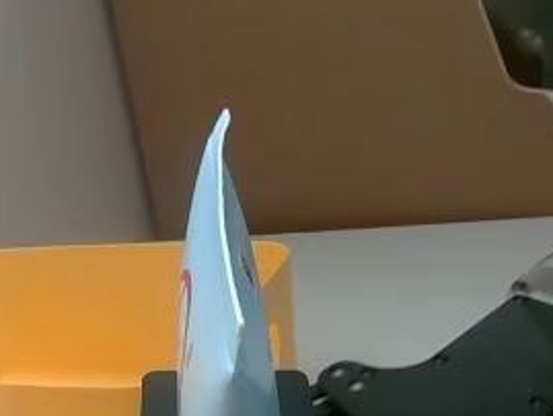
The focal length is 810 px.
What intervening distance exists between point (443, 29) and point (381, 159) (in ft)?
0.494

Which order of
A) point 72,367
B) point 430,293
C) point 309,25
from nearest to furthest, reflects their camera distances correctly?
point 72,367 → point 430,293 → point 309,25

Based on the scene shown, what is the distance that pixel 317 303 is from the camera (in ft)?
2.446

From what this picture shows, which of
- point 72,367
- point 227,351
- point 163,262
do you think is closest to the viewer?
point 227,351

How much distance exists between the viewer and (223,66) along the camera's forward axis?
3.003 feet

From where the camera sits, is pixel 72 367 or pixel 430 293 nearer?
pixel 72 367

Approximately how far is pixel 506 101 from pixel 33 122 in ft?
1.533

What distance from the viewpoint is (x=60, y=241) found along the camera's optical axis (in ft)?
2.720

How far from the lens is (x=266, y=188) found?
95.3 cm

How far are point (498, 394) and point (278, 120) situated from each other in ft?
2.232

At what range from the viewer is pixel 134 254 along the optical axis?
23.31 inches

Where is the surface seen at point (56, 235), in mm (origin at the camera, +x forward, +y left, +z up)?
(821, 228, -29)

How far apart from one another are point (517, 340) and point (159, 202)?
77.0cm

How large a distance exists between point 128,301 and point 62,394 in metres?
0.218

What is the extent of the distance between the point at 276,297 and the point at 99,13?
56.4cm

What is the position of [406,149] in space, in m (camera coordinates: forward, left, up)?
(0.877, -0.135, 0.061)

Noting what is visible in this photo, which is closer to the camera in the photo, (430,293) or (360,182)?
(430,293)

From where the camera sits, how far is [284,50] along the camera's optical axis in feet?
2.897

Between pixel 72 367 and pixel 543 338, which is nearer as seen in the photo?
pixel 543 338

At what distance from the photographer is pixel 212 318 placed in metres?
0.153

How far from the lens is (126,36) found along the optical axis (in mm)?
943

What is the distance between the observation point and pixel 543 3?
0.240m

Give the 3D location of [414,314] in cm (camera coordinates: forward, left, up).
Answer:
(69.6, -11.5, -9.0)
